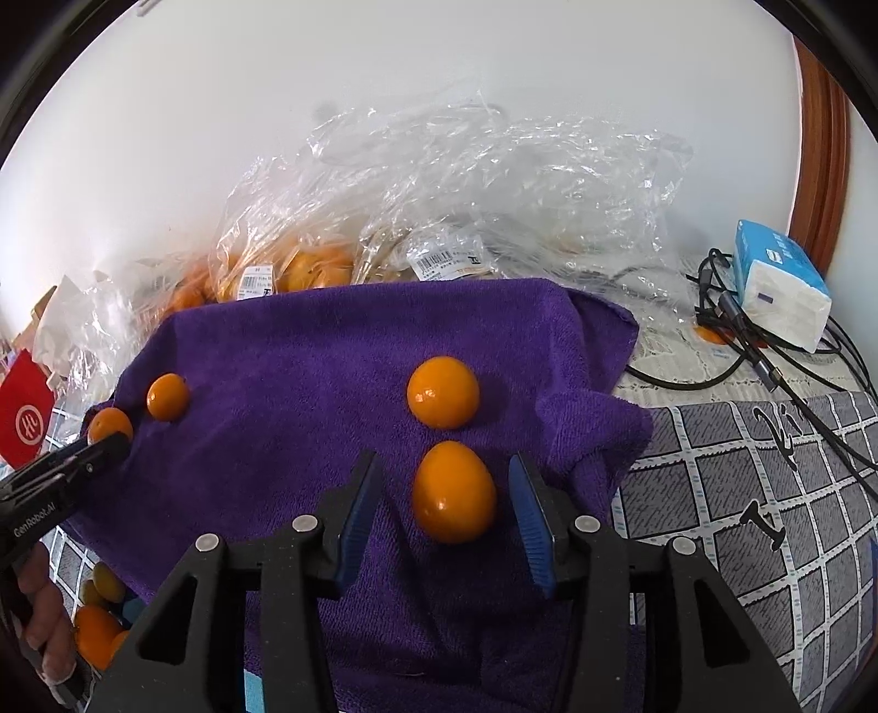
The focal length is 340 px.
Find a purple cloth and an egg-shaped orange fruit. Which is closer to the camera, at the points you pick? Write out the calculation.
Purple cloth: pixel (297, 382), depth ≈ 19.6 cm
Egg-shaped orange fruit: pixel (452, 493), depth ≈ 11.0 cm
Compare the depths: 11.0 < 19.6
Closer to the camera: egg-shaped orange fruit
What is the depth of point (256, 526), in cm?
13.0
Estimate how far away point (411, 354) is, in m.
0.197
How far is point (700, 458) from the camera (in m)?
0.125
